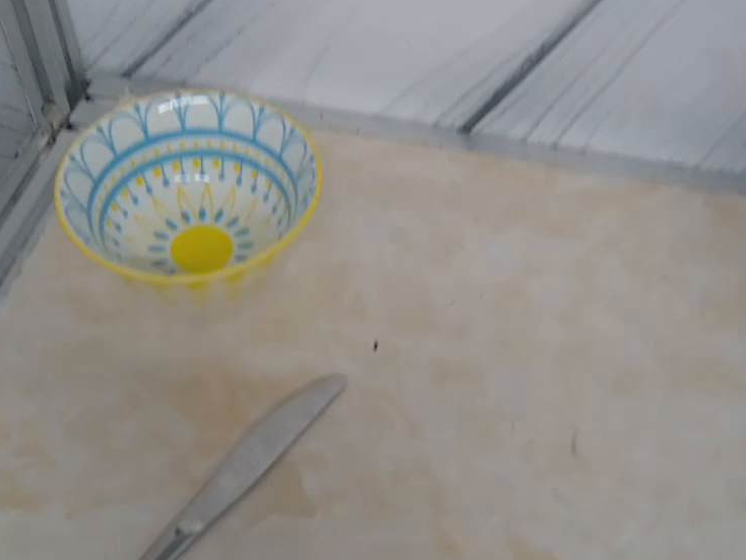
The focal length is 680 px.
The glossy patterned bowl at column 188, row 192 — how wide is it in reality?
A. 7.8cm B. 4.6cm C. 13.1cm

C

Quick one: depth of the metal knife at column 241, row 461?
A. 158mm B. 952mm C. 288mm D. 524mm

C

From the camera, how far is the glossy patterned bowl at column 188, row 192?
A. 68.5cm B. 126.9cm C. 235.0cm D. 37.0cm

D

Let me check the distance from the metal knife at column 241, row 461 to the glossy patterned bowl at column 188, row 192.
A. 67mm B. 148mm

B

